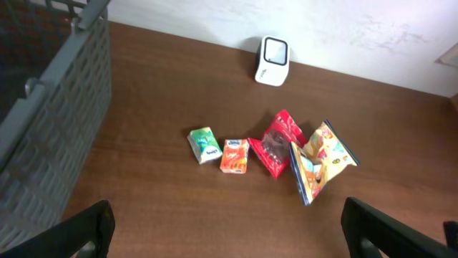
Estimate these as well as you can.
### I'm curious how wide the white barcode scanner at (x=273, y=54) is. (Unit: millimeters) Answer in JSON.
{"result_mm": 94}

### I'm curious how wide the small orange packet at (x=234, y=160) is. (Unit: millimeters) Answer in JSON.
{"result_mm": 53}

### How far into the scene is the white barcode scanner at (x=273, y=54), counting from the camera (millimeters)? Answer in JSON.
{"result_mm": 670}

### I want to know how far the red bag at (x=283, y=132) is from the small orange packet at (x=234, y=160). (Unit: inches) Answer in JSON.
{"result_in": 6.0}

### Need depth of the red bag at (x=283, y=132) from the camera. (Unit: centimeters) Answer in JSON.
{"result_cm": 57.1}

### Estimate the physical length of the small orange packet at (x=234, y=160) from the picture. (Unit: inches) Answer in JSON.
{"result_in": 3.0}

